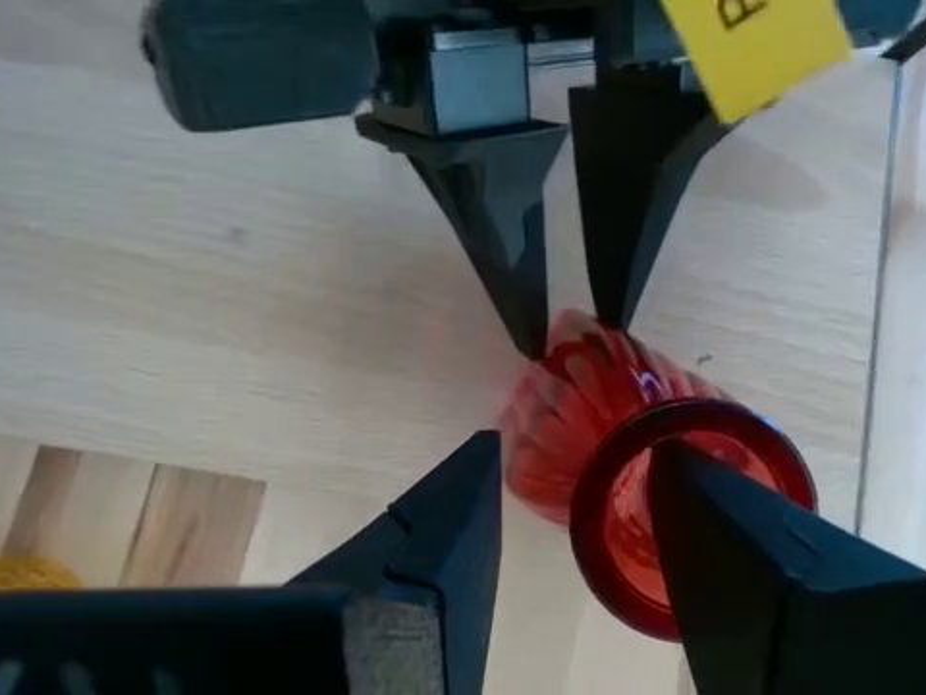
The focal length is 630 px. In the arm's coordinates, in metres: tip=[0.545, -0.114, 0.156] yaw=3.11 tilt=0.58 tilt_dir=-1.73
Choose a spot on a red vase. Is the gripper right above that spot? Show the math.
Red vase: at (606, 398)
Spot straight below the gripper: (520, 470)
Error right in the image ≈ 0.016 m
Error up in the image ≈ 0.018 m
Image right, in the arm's axes = (cos(yaw), sin(yaw)) = (cos(3.11), sin(3.11)) = (-1.000, 0.032)
Image up, in the arm's axes = (-sin(yaw), cos(yaw)) = (-0.032, -1.000)
Move = error right · image right + error up · image up = 0.016 · (-1.000, 0.032) + 0.018 · (-0.032, -1.000) = (-0.017, -0.017) m
Goal = tip + move = (0.545, -0.114) + (-0.017, -0.017) = (0.528, -0.131) m
Length of the move = √((-0.017)² + (-0.017)²) = 0.024 m
Lined up (within 0.02 m)? 0.024 ≥ 0.02, so no
